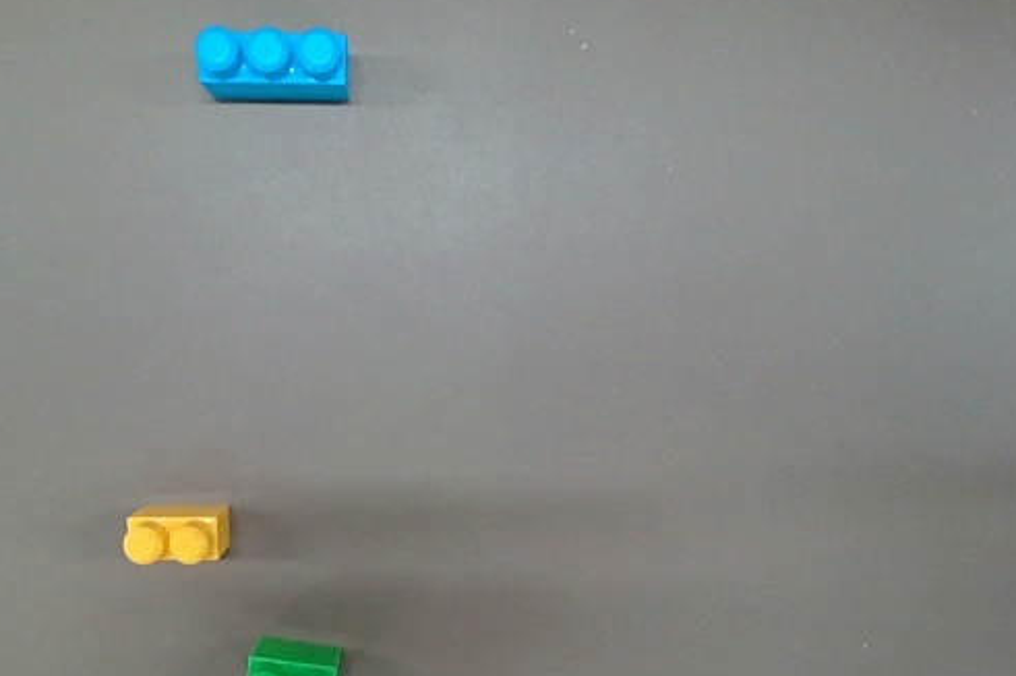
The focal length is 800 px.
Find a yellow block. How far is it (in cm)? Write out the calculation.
Position in the image: (187, 534)
Edges: (124, 536), (228, 533)
Size in the image = sqrt((228 - 124)^2 + (536 - 533)^2) = 104 px
Physical size: about 6.8 cm
Depth = focal length * physical size / size in the image = 800 * 6.8 / 104 = 52.3 cm
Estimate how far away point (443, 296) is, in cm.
56.5
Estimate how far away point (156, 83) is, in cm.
54.5
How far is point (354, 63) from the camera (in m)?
0.54
